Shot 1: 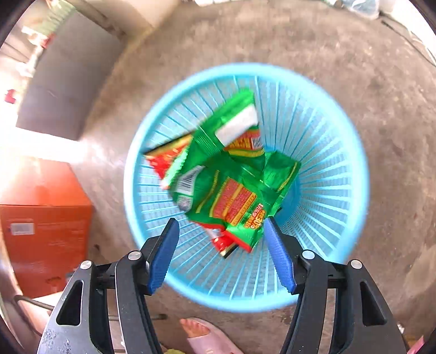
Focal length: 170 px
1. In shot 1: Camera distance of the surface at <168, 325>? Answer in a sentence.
The distance between the lens and the surface at <168, 325> is 38.5 centimetres.
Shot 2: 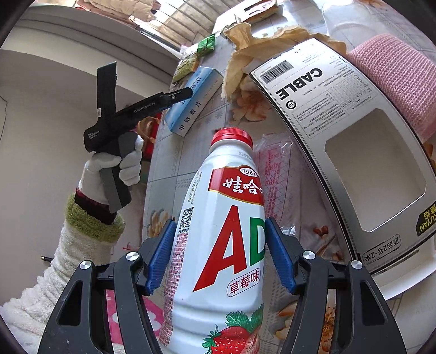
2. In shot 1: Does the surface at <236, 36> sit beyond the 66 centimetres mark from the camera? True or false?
False
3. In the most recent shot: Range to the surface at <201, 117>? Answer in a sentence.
By my estimate, the surface at <201, 117> is 26.9 centimetres from the camera.
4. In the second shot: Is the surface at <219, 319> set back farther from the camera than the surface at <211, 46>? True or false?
False
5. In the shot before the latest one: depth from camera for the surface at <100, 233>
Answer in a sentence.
The surface at <100, 233> appears at a camera distance of 50.8 centimetres.
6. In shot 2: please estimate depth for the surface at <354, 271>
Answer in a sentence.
The surface at <354, 271> has a depth from the camera of 5.4 centimetres.
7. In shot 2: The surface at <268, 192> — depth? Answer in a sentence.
The depth of the surface at <268, 192> is 15.3 centimetres.
